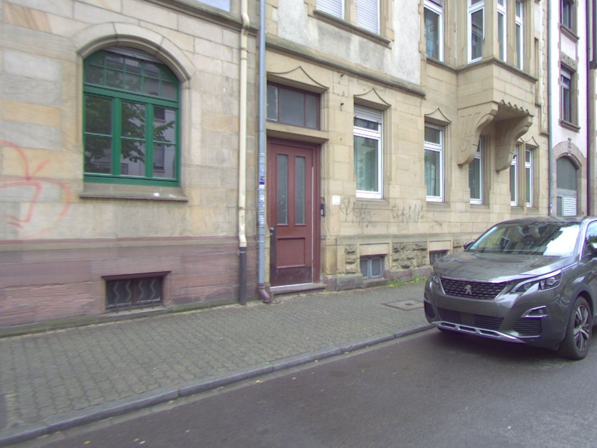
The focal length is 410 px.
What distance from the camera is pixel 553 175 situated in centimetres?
1403

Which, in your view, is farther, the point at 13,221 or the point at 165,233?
the point at 165,233

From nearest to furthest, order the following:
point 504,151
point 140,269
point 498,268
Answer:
point 498,268 < point 140,269 < point 504,151

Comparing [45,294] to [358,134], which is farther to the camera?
[358,134]

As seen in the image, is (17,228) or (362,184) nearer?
(17,228)

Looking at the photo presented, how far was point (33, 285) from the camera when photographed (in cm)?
536

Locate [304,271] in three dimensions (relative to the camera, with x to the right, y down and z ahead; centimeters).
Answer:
(13, 89, 814)

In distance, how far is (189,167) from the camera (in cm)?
657

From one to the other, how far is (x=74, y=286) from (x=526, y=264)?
5576 millimetres

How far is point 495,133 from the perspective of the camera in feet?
39.1

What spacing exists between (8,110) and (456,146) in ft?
31.3

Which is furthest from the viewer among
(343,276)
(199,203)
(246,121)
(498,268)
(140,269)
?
(343,276)

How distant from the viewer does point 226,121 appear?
694cm

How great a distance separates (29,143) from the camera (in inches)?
212

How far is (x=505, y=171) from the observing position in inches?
484

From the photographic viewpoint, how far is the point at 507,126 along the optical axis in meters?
11.7

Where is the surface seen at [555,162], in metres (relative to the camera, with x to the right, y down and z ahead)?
(9.39, -2.14, 14.36)

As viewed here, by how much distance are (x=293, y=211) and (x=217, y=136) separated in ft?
6.67

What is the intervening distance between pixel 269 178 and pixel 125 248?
278 cm

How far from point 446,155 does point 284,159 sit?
5081 mm

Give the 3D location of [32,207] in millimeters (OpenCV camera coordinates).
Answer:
(-3310, -198, 5417)

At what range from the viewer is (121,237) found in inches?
236

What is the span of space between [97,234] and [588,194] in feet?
59.6
